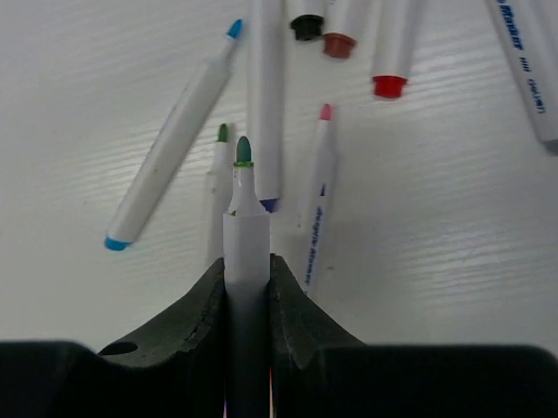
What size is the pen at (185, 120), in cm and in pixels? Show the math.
Real size ≈ 11.3 cm
Edges: (112, 249), (241, 23)
Size in the image = √((241 - 112)² + (249 - 23)²) = 260 px
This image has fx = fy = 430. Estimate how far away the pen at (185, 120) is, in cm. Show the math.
Distance from the camera = focal length × real size / size in the image = 430 × 11.3 / 260 = 18.7 cm
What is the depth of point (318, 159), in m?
0.170
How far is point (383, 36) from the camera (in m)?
0.157
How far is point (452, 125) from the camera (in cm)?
16.0
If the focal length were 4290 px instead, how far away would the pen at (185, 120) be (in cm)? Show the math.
Distance from the camera = focal length × real size / size in the image = 4290 × 11.3 / 260 = 186.4 cm
